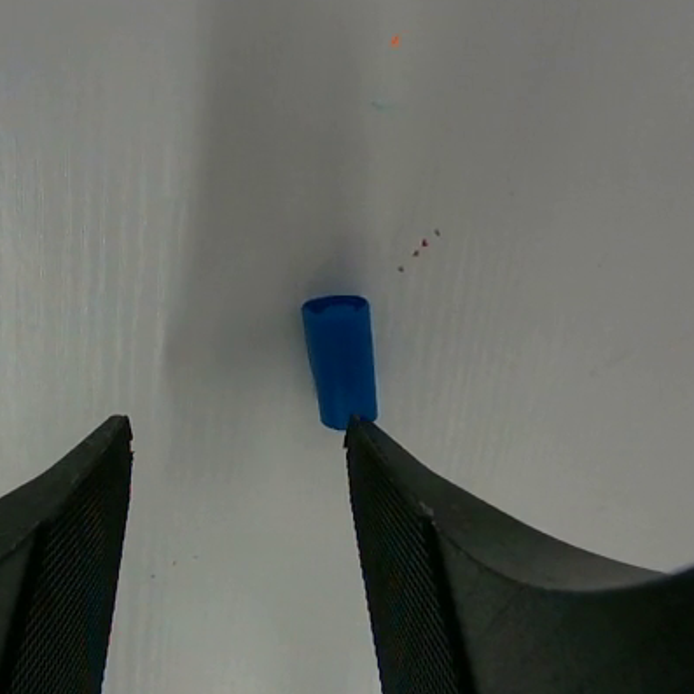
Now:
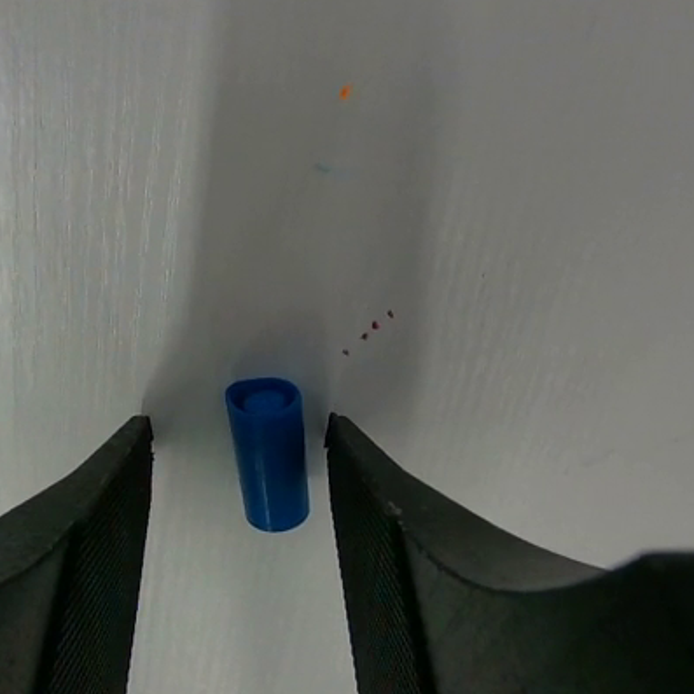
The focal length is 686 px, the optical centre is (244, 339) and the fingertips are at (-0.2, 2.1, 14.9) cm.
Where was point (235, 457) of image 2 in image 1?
[306, 367]
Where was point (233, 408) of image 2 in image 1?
[310, 315]
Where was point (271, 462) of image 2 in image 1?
[346, 365]
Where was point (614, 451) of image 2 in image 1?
[630, 350]
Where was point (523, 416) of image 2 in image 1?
[553, 320]
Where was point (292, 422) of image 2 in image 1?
[364, 326]
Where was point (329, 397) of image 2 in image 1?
[386, 311]
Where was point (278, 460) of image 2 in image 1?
[352, 363]
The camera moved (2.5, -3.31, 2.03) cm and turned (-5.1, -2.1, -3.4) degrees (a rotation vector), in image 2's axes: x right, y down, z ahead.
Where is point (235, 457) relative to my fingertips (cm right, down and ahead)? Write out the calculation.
Match in image 1: (306, 367)
Lens distortion: small
Without the rotation = (306, 367) rotated by (5.1, 2.1, 3.4) degrees = (331, 310)
Shift in y = 310 - 457 = -147 px
Pixels from centre = 310 - 339 = -29 px
Depth = (focal length * move down - pixels from centre * move ahead) / shift = (686 * (-3.31) - (-29) * 2.03) / (-147) = (-2270.66 - (-58.87)) / (-147) = -2211.79 / (-147) = 15.0 cm
Right of the camera = (x - centre x) * depth / focal length = (235 - 244) * 15.0 / 686 = -0.2 cm
Down from the camera = (y - centre y) * depth / focal length = (457 - 339) * 15.0 / 686 = 2.6 cm
Offset = (right, down, depth) - fingertips = (-0.2, 2.6, 15.0) - (-0.2, 2.1, 14.9) = (0.0, 0.5, 0.1) cm
Between the fingers? yes
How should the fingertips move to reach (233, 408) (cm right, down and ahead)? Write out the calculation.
Match in image 1: (310, 315)
Lens distortion: small
Without the rotation = (310, 315) rotated by (5.1, 2.1, 3.4) degrees = (339, 258)
Shift in y = 258 - 408 = -150 px
Pixels from centre = 258 - 339 = -81 px
Depth = (focal length * move down - pixels from centre * move ahead) / shift = (686 * (-3.31) - (-81) * 2.03) / (-150) = (-2270.66 - (-164.43)) / (-150) = -2106.23 / (-150) = 14.0 cm
Right of the camera = (x - centre x) * depth / focal length = (233 - 244) * 14.0 / 686 = -0.2 cm
Down from the camera = (y - centre y) * depth / focal length = (408 - 339) * 14.0 / 686 = 1.4 cm
Offset = (right, down, depth) - fingertips = (-0.2, 1.4, 14.0) - (-0.2, 2.1, 14.9) = (0.0, -0.7, -0.9) cm
Between the fingers? maybe
